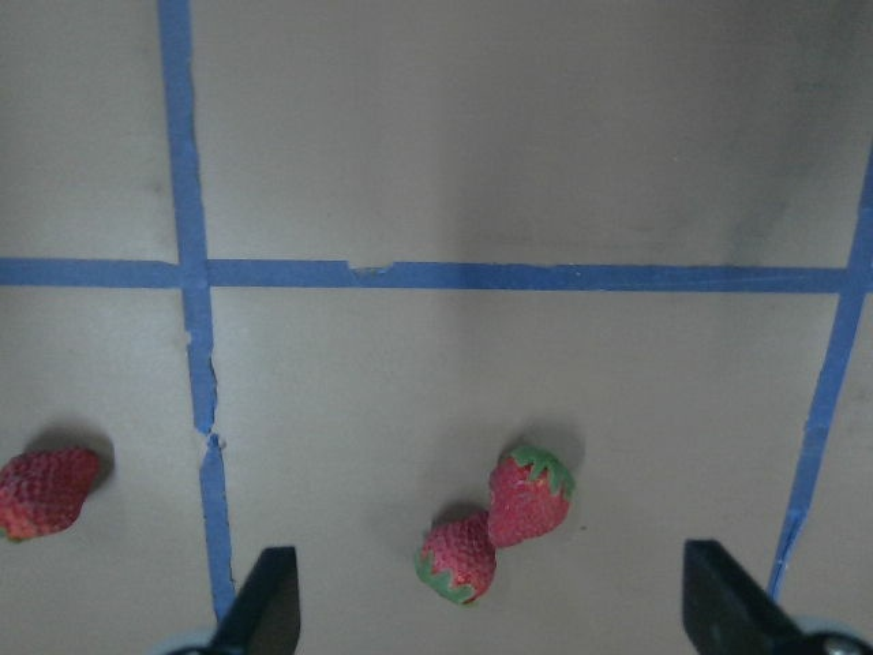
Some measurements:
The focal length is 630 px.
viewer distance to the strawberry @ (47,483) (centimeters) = 22.3
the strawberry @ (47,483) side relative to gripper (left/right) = left
